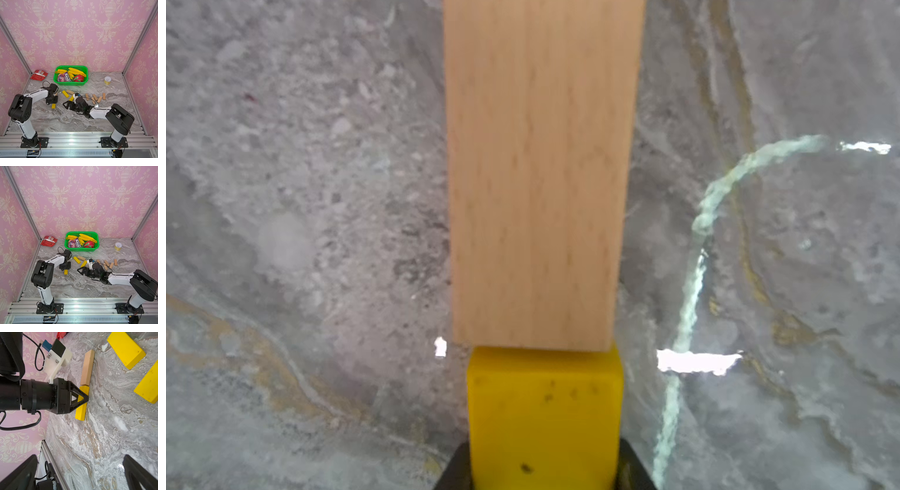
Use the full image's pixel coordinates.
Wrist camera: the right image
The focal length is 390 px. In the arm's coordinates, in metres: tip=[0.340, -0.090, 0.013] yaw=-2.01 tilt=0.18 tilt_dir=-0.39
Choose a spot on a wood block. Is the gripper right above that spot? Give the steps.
Wood block: pixel (537, 133)
Where the gripper would land: (544, 457)
Gap right in the image ~ -0.001 m
Gap up in the image ~ 0.072 m
Image right, in the arm's axes = (cos(yaw), sin(yaw)) = (cos(-2.01), sin(-2.01)) = (-0.425, -0.905)
Image up, in the arm's axes = (-sin(yaw), cos(yaw)) = (0.905, -0.425)
Move = gap right * image right + gap up * image up = -0.001 * (-0.425, -0.905) + 0.072 * (0.905, -0.425) = (0.066, -0.030) m
New position = tip + move = (0.340, -0.090) + (0.066, -0.030) = (0.406, -0.120) m
Length of the move = sqrt(0.066**2 + (-0.030)**2) = 0.072 m
Lined up (within 0.02 m)? 0.072 >= 0.02, so no
